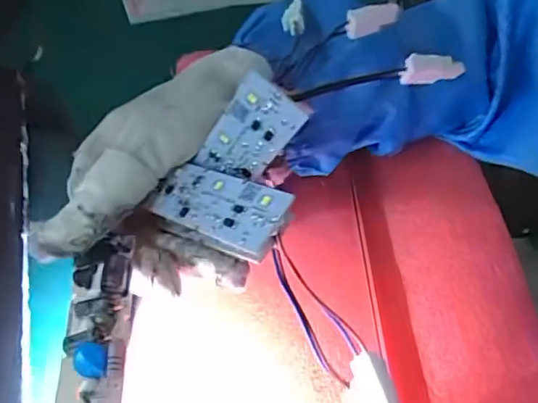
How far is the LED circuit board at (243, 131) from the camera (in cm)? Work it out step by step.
Endpoints: (277, 85), (223, 173)
Actual span ≈ 3.8 cm
Span in pixels = √((277 - 223)² + (173 - 85)²) = 103 px
Focal length ≈ 520 px
Depth = focal length · actual span / span in pixels = 520 · 3.8 / 103 = 19.2 cm
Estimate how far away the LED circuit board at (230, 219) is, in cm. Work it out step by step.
Endpoints: (155, 191), (280, 230)
Actual span ≈ 4.8 cm
Span in pixels = √((280 - 155)² + (230 - 191)²) = 131 px
Depth = focal length · actual span / span in pixels = 520 · 4.8 / 131 = 19.1 cm
